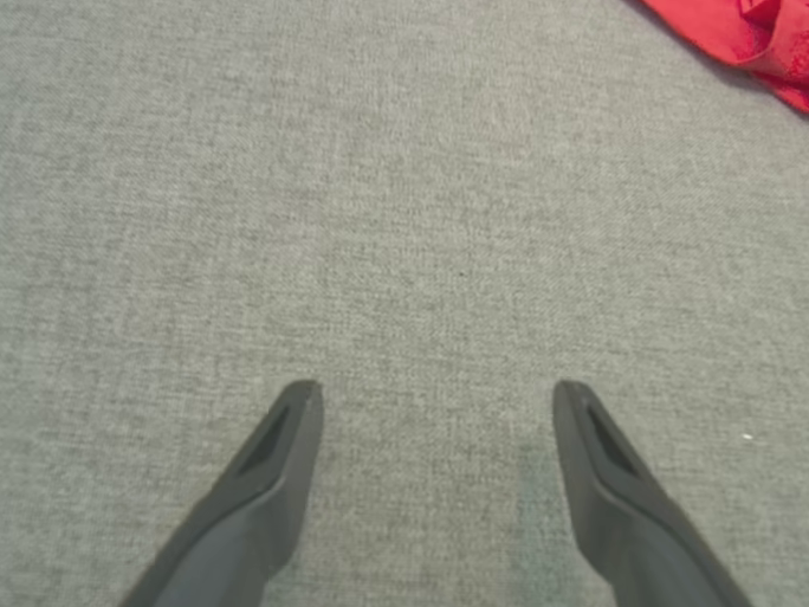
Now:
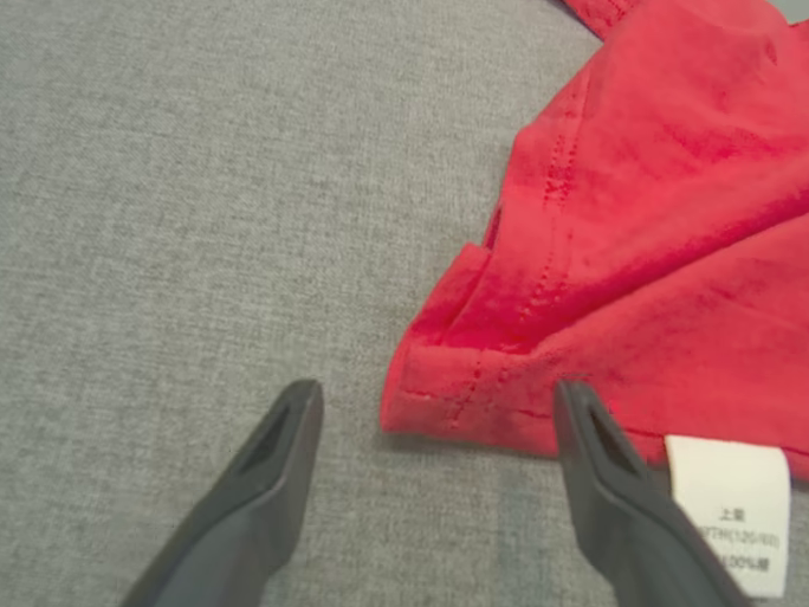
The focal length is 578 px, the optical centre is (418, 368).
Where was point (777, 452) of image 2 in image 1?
moved
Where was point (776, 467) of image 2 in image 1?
moved
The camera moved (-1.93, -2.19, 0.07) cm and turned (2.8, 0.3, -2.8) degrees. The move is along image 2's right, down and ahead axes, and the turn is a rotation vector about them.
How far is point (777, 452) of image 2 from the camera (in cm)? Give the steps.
Match in image 1: it moved, so can't triangulate
Depth ≈ 12.4 cm
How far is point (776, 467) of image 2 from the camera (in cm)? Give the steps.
Match in image 1: it moved, so can't triangulate
Depth ≈ 12.0 cm
